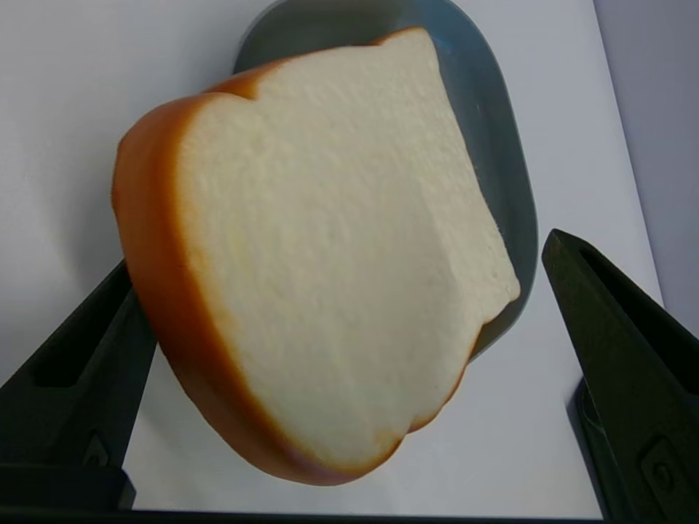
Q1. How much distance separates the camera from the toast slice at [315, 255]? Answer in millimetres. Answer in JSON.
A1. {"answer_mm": 107}

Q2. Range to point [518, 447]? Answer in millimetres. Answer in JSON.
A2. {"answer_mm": 272}

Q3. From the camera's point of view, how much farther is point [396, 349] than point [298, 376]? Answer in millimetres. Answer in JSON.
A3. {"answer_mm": 24}

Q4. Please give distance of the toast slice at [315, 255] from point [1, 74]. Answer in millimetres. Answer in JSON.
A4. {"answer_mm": 96}

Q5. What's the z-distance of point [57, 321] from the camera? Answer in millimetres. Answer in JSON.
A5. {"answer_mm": 122}

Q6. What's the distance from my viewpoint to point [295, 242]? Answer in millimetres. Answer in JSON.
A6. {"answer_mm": 103}

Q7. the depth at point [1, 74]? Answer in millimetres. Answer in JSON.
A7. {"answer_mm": 117}

